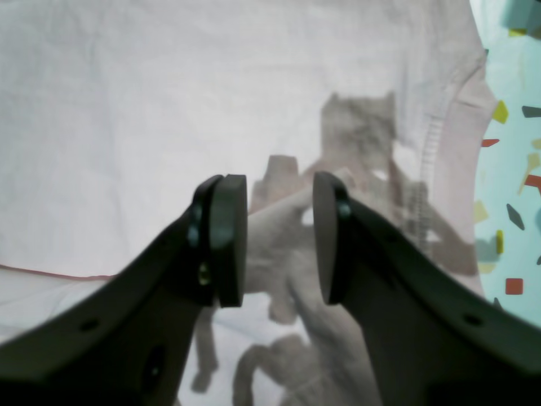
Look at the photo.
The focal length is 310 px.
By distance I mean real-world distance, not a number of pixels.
Query: Please give distance of point (53, 28) from point (460, 184).
Result: It's about 29.1 cm.
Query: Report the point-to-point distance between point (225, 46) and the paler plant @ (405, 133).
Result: There isn't a paler plant in this view.
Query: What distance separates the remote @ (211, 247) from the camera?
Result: This image doesn't seem to have a remote in it.
Query: How far is the cloth @ (84, 141) from point (443, 69)?
Result: Best guess: 23.8 cm.
